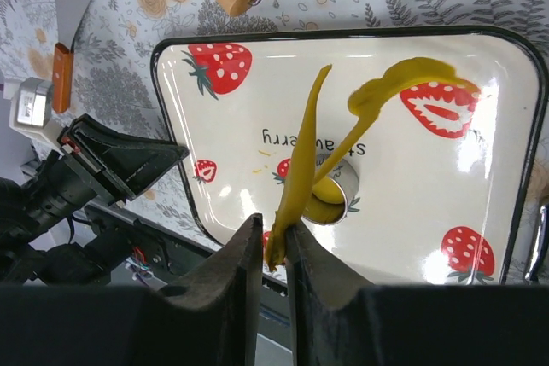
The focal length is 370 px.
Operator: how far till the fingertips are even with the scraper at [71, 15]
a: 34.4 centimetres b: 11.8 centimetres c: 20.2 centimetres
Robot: a
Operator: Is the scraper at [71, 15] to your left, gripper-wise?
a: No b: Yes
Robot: b
